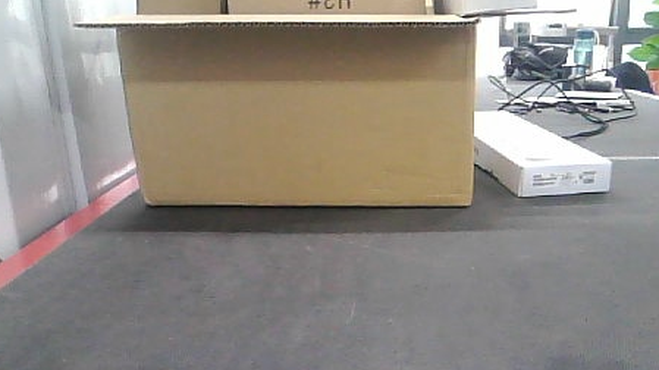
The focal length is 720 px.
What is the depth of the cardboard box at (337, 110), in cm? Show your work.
Real size ≈ 44.3 cm
Edges: (128, 110), (471, 110)
Apparent size = 471 - 128 = 343 px
Distance = focal length × real size / apparent size = 720 × 44.3 / 343 = 93.0 cm
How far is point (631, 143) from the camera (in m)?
1.464
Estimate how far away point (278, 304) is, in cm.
66.9
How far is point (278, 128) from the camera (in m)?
0.954
